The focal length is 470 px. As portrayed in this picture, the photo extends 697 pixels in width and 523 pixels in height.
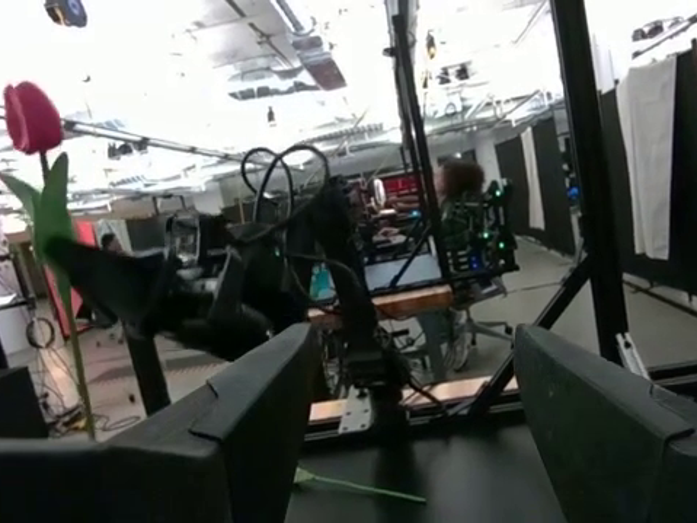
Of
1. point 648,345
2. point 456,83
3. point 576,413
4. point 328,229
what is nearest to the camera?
point 576,413

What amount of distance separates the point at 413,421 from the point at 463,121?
16.144 ft

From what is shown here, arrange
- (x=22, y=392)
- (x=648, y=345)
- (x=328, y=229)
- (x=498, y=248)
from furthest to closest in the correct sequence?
(x=22, y=392) → (x=648, y=345) → (x=498, y=248) → (x=328, y=229)

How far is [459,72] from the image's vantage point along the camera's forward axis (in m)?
5.047

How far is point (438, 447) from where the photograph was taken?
680 mm

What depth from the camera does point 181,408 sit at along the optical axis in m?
0.067

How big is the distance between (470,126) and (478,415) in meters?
4.916

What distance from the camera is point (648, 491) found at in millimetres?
60

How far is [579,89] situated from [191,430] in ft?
2.324

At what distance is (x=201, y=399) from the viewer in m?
0.069

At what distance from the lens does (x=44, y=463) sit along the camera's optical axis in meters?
0.037

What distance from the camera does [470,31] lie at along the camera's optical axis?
4.796 meters

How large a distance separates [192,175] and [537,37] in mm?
4069

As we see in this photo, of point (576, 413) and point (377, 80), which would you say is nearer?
point (576, 413)

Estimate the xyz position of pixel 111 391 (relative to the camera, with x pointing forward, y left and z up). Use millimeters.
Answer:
(4090, 2006, -1100)

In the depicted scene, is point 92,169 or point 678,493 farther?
point 92,169

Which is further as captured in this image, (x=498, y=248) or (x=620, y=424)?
(x=498, y=248)

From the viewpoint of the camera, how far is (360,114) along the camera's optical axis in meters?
5.217

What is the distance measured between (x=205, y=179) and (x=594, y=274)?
17.004 feet

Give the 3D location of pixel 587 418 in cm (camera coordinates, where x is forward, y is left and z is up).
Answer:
(7.3, -3.9, -2.5)

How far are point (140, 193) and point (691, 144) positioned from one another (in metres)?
5.093

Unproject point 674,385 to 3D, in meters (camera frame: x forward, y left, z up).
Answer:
(0.678, -0.495, -0.188)

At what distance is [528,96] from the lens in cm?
505.0
